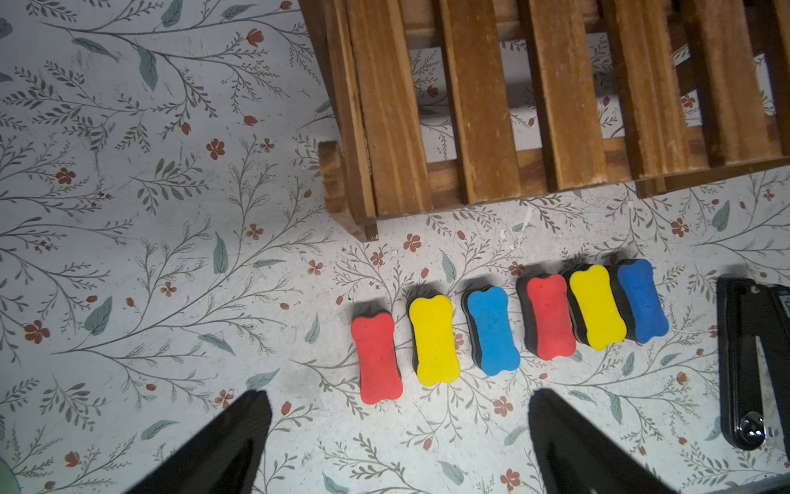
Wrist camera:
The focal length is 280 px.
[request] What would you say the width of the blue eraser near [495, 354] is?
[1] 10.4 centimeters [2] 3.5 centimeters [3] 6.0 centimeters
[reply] 2
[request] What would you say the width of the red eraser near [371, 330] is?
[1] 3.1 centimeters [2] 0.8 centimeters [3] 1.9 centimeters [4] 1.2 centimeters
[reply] 1
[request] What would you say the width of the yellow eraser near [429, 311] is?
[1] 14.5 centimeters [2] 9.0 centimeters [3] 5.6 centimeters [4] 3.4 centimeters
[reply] 4
